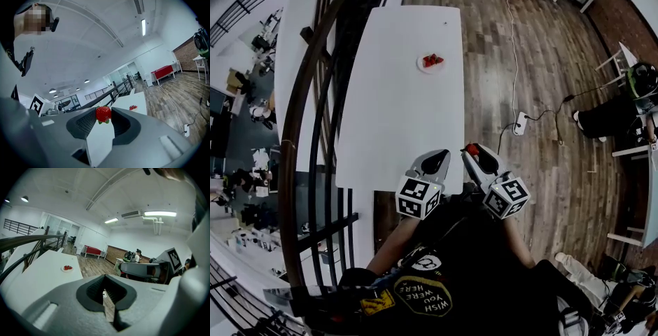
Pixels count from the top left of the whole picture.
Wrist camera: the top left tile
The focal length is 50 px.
Is the strawberry at (103, 114) farther from the camera than point (62, 54)? Write 1 for yes and 0 for no.
0
What is the depth value of point (112, 90)? Tell me briefly.
Looks like 1.32 m.
How far away does point (112, 65) sit from the point where this was shot? Tell me briefly.
4.19 m or so.
Tell me the depth offset from point (65, 57) to point (144, 89). Tell me briefly.
By about 0.40 m.
Looking at this photo, is point (67, 98) or point (129, 48) farther from where the picture was taken? Tell me briefly.
That's point (67, 98).
Can you estimate how far point (65, 57) is from the strawberry at (103, 114)? Tell me briefly.
3.68 m or so.
